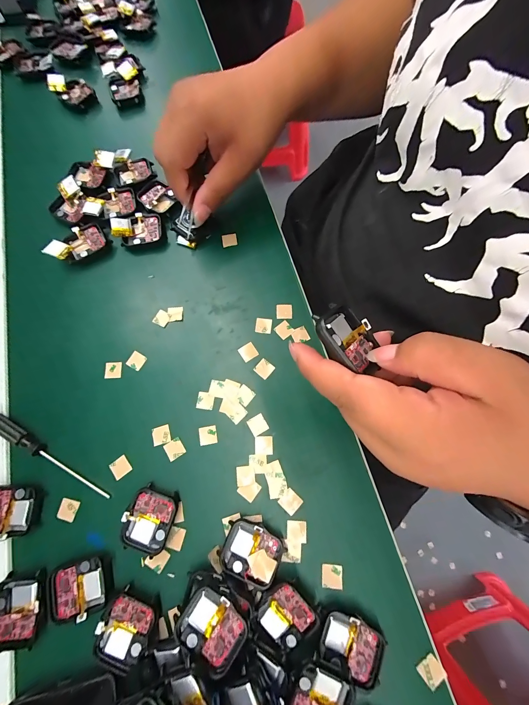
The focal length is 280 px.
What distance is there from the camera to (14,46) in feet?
1.28

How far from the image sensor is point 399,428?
0.417 ft

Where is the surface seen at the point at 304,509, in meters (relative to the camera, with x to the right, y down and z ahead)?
(0.033, 0.129, 0.229)

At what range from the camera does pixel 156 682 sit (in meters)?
0.18

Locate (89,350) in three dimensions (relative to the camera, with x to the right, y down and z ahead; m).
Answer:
(-0.170, -0.002, 0.269)

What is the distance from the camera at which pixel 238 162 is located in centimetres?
24.1

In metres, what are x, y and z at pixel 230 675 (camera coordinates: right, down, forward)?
(-0.022, 0.204, 0.176)

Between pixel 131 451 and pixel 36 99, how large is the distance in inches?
18.16

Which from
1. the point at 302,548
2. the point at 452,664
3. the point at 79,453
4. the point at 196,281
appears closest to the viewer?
the point at 302,548

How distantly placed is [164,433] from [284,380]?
11.7cm

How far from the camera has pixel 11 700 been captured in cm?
19.2

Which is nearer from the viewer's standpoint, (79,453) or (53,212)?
(79,453)

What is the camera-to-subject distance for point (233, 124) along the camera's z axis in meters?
0.23

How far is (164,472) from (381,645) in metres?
0.20

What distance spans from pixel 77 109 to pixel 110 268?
24.5 centimetres

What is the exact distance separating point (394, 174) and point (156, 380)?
0.27 metres

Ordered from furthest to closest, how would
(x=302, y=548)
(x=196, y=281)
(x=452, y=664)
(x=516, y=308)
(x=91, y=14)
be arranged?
(x=452, y=664) > (x=91, y=14) > (x=196, y=281) > (x=302, y=548) > (x=516, y=308)

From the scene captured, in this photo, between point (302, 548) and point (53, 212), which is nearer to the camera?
point (302, 548)

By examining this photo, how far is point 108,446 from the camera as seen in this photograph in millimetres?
246

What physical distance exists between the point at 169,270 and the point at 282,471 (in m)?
0.23

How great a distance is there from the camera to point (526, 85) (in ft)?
0.43

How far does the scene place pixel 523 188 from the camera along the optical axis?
0.14 meters

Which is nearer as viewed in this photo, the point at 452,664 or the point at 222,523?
the point at 222,523
